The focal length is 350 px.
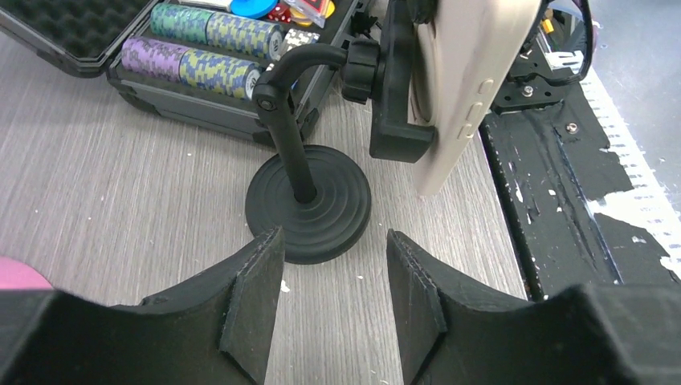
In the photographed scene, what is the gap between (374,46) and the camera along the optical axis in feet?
0.495

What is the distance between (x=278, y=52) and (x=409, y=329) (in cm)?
29.6

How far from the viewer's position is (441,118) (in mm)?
132

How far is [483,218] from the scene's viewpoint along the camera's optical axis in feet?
0.986

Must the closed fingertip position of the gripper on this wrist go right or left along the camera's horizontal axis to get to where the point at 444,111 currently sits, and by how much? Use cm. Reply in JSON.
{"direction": "right", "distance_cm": 4.1}

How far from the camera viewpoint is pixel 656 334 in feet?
0.103

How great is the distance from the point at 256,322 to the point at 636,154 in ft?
1.223

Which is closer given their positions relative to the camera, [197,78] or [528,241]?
[528,241]

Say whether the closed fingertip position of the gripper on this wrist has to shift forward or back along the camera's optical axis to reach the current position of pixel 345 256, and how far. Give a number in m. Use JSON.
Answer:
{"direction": "forward", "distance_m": 0.144}

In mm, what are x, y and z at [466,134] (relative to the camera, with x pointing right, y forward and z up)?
(47, 129, 22)

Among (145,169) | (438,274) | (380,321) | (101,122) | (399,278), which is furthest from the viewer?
(101,122)

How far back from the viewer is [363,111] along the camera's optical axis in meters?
0.362

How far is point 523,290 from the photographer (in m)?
0.272

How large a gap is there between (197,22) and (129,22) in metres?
0.091

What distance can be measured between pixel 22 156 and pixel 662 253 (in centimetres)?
60.7

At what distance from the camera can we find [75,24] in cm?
34.6

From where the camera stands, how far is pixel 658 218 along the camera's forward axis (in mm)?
286

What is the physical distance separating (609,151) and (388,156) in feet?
0.927

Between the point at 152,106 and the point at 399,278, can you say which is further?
the point at 152,106

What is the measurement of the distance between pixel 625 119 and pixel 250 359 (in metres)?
0.401

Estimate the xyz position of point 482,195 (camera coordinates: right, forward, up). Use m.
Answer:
(0.127, 0.310, -0.002)

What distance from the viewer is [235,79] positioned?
1.005 ft

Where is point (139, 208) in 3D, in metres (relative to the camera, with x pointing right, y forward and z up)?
(-0.191, 0.328, -0.015)

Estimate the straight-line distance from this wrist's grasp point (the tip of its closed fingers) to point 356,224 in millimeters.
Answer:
145

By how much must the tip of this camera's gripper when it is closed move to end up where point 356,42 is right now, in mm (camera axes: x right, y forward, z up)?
(10, 1, 84)

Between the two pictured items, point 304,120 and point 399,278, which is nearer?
point 399,278

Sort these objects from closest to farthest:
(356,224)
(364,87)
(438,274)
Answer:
(438,274)
(364,87)
(356,224)
